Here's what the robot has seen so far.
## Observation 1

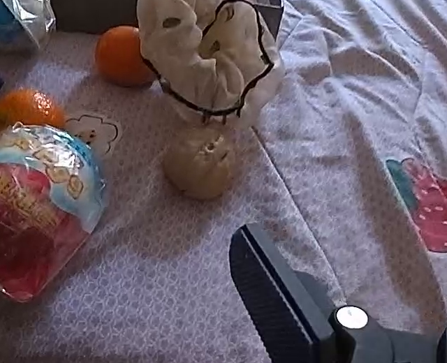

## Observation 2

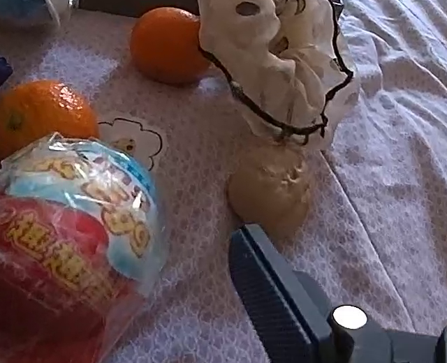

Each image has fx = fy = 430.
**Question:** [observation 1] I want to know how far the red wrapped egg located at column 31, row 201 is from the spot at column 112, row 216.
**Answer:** 2.2 in

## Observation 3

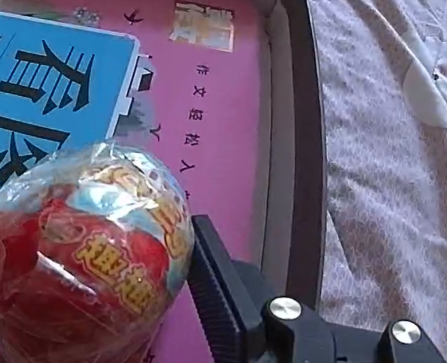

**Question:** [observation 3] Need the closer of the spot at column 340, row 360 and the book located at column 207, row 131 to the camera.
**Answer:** The spot at column 340, row 360

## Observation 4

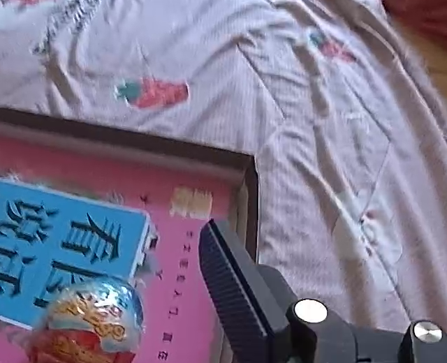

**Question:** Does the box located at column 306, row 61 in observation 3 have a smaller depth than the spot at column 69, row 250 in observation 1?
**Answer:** No

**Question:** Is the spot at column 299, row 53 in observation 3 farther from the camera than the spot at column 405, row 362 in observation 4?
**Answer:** Yes

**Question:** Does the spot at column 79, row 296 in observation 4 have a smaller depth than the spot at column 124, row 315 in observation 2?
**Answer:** No

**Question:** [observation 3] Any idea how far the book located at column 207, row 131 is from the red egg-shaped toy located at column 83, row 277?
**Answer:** 4.0 in

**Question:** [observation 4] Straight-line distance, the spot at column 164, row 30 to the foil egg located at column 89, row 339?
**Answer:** 16.9 in

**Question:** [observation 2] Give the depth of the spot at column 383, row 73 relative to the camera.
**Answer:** 10.4 in

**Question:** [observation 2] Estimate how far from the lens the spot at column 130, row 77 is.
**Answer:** 7.4 in

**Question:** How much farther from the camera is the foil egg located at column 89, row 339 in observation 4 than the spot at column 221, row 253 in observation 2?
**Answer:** 1.5 in

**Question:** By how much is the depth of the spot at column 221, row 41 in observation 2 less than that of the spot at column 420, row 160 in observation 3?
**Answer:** 1.6 in

